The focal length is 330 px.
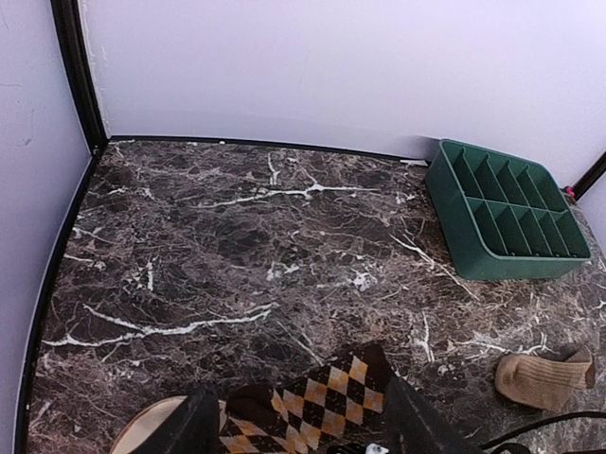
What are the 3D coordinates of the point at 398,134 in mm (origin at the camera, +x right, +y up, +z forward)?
(188, 171, 560)

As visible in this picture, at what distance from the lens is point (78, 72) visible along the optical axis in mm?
378

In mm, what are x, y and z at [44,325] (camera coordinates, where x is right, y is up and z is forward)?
(-301, -117, 298)

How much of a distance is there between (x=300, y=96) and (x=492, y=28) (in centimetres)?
33.5

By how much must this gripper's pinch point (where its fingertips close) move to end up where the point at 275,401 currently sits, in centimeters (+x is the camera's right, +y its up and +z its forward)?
(-2.1, -11.4, 19.1)

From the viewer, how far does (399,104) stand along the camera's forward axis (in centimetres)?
50.4

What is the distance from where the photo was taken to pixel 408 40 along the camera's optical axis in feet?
1.330

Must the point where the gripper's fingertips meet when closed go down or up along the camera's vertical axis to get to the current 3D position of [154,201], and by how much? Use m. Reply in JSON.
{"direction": "up", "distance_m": 0.089}

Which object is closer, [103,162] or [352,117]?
[103,162]

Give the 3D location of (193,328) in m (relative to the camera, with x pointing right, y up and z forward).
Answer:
(-0.113, -0.112, 0.340)

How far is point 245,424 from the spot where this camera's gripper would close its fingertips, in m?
0.217

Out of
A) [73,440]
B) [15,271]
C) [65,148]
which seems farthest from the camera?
[65,148]

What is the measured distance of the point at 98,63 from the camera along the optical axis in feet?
1.286

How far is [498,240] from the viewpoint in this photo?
0.416 m

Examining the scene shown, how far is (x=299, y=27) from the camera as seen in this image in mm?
390

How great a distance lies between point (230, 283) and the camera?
38.1cm

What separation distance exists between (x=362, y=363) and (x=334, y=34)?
430 mm

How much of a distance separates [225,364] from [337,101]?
0.418m

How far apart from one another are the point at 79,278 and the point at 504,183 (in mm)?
716

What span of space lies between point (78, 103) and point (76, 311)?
0.330 meters

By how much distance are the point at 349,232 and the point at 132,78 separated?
40.8 centimetres

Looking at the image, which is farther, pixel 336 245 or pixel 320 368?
pixel 336 245

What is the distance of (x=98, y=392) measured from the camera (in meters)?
0.274

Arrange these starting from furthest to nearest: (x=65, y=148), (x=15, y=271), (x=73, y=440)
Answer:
(x=65, y=148)
(x=15, y=271)
(x=73, y=440)

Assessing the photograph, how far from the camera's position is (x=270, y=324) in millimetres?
360

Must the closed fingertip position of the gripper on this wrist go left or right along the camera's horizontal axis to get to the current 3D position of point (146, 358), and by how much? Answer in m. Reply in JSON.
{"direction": "left", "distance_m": 0.164}

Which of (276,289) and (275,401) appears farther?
(276,289)
